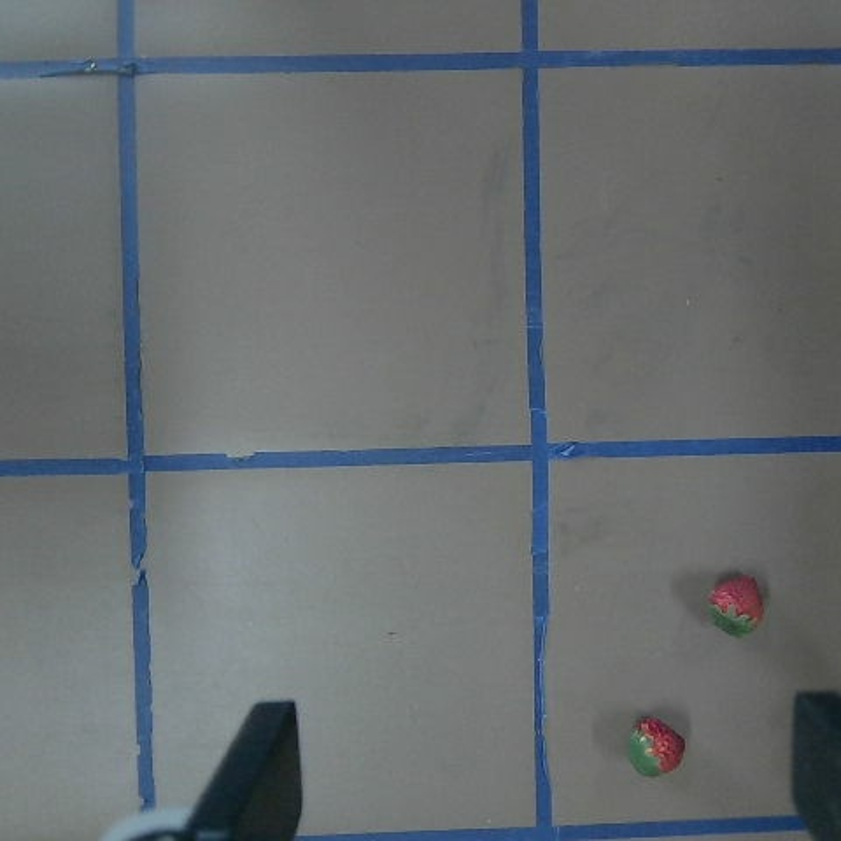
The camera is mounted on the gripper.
Can I get the width of the red strawberry @ (734,600)? In cm, please. Leave out the unit. -> 3
How far does the camera sit from the red strawberry @ (734,600)? In cm, please. Leave out the unit. -> 48
